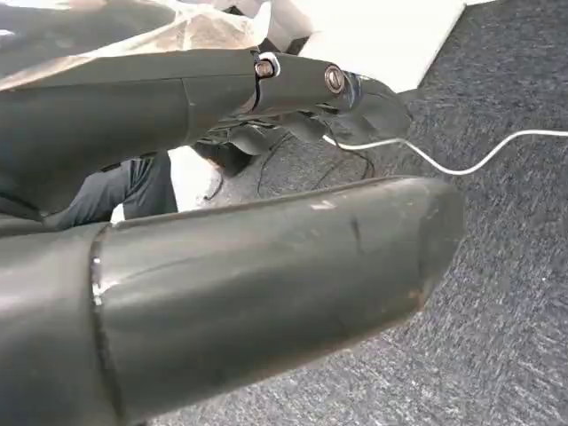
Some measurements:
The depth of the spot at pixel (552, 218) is 62 cm.
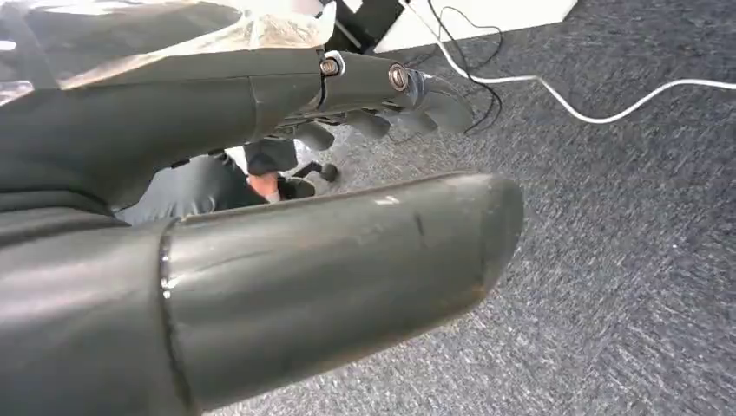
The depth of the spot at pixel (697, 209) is 55 cm.
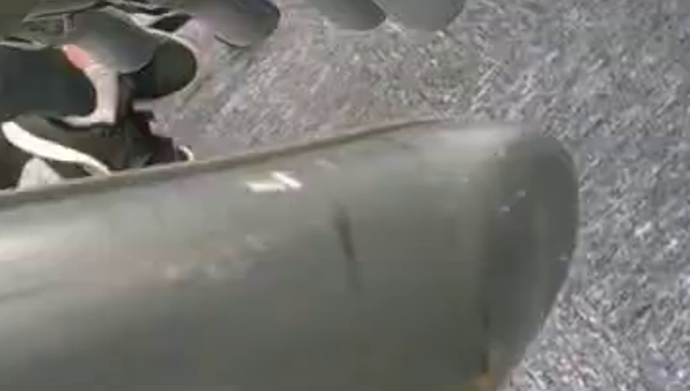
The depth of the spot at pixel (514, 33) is 92 cm.
